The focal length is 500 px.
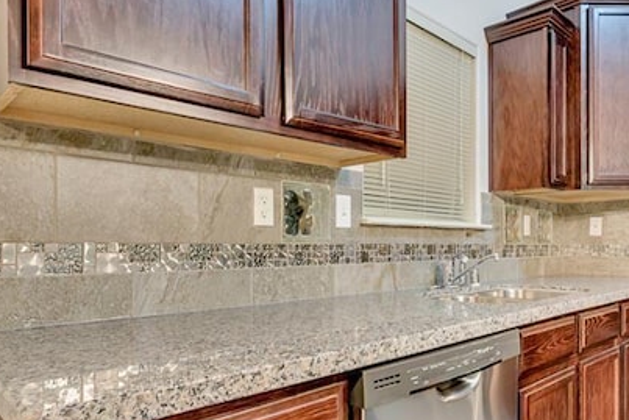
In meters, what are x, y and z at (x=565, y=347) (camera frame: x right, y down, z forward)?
(0.87, 0.47, 1.61)

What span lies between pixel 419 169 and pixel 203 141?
1.12m

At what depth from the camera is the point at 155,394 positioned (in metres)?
0.71

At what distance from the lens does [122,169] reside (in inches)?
53.3

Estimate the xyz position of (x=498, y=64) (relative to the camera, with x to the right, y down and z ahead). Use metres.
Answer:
(0.97, -0.75, 2.58)

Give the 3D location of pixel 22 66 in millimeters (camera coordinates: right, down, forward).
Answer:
(-495, -243, 961)

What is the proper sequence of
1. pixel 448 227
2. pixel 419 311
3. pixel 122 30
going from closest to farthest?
pixel 122 30, pixel 419 311, pixel 448 227

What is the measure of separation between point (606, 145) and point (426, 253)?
115 cm

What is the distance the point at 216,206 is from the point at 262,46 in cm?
48

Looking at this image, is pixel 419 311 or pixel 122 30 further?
pixel 419 311

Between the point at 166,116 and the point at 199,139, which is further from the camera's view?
the point at 199,139

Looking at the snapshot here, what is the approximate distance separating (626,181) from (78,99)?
2414 mm

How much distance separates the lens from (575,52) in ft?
8.06

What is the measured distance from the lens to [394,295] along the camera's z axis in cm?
181

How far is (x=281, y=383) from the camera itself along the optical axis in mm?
841

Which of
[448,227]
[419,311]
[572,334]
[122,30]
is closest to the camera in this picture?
[122,30]

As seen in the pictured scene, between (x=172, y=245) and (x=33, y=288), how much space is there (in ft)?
1.08

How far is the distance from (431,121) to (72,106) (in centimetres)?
160

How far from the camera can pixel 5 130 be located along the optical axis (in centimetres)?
121

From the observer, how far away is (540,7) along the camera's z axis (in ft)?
8.16

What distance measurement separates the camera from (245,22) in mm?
1226

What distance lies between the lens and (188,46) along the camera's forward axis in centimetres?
114

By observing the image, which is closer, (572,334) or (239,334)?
(239,334)
